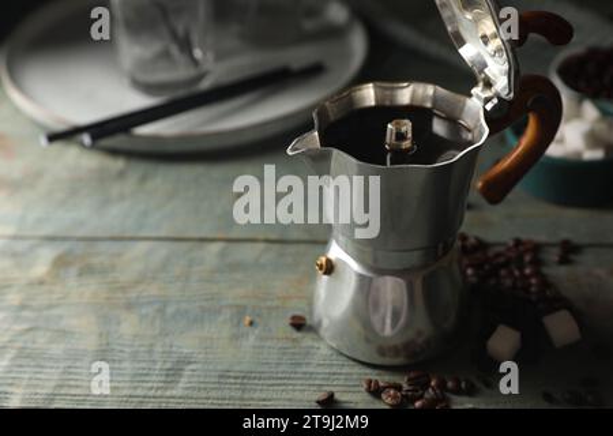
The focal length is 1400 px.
Set the gripper width for the white sugar cube at [561, 329]: how wide is it in metres? Reply in plain English.

Somewhere near 0.016 meters.

What's the biggest dimension of the black straw at [180, 106] in metres? Reply in plain English.

Maybe 0.187 meters.

farther from camera: the white sugar cube at [561, 329] or the black straw at [180, 106]? Reply in plain English.

the black straw

Guess how far the brown wooden handle at [531, 139] is from the lens. Answer in metres. Reply in plain English.

About 0.726 meters from the camera.

